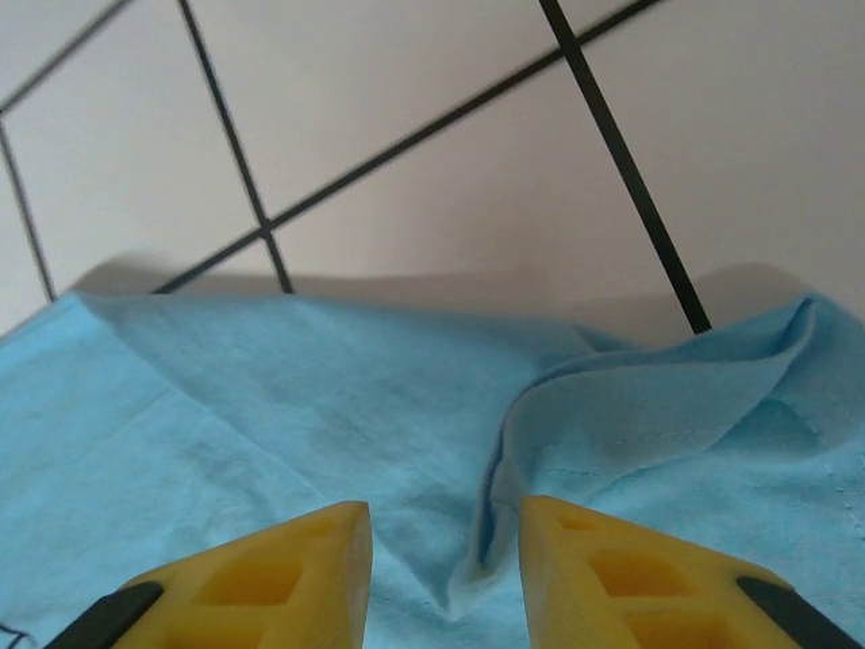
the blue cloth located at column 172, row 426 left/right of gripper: left
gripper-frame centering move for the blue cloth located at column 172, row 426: 0.09 m to the left and 0.04 m down
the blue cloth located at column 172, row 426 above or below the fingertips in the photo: above
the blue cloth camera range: 0.18 m
